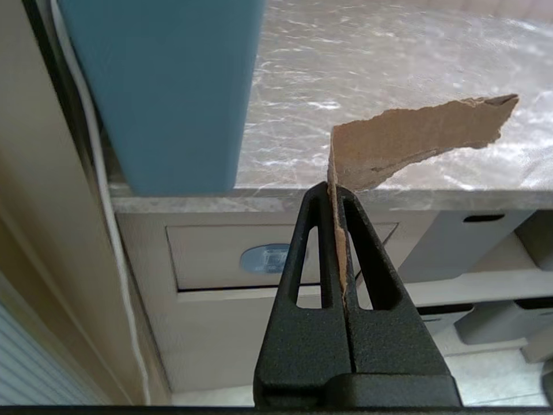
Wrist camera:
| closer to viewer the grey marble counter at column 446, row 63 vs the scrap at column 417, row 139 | the scrap |
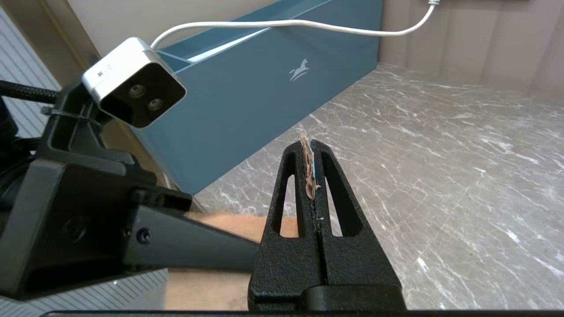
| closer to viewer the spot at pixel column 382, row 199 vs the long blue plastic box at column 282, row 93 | the spot at pixel column 382, row 199 |
